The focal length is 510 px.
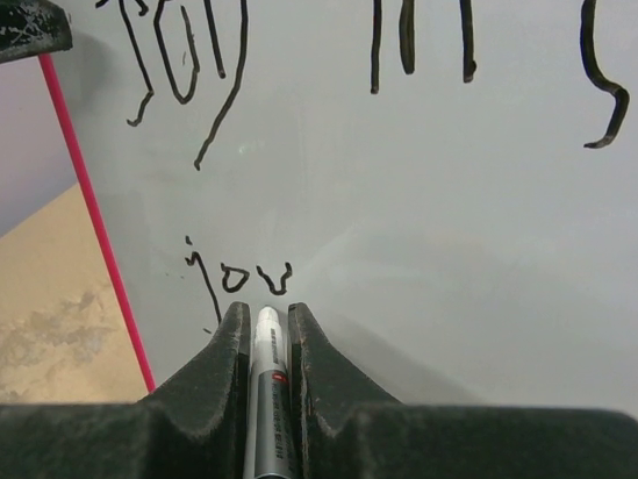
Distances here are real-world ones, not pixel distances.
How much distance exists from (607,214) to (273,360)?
0.100 metres

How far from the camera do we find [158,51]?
176 millimetres

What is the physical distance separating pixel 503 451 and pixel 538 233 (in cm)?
13.3

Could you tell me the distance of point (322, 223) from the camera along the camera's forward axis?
0.182m

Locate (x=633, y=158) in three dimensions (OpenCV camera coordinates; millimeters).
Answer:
(80, -21, 137)

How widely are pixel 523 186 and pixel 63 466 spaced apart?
0.470 ft

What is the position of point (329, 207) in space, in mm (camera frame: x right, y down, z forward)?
(3, -11, 177)

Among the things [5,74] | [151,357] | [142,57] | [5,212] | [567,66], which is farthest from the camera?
[5,212]

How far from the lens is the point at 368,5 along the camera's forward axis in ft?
0.473

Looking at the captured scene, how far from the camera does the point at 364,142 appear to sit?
16.2 centimetres

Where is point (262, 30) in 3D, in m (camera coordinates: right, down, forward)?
(-0.018, -0.065, 0.159)

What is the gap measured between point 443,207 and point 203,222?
95mm

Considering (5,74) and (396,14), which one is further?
(5,74)

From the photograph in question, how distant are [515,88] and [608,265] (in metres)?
0.058

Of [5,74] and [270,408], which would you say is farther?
[5,74]

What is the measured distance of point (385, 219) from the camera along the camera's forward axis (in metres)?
0.171

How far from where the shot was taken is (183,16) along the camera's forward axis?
167 mm

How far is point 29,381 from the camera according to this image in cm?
37.7

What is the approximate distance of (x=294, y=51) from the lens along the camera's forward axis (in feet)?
0.518

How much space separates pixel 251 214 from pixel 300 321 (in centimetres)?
7.2

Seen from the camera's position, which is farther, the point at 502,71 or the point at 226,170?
the point at 226,170

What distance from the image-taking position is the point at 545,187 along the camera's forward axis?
5.82 inches

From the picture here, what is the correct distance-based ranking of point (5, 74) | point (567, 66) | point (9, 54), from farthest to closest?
point (5, 74) → point (9, 54) → point (567, 66)
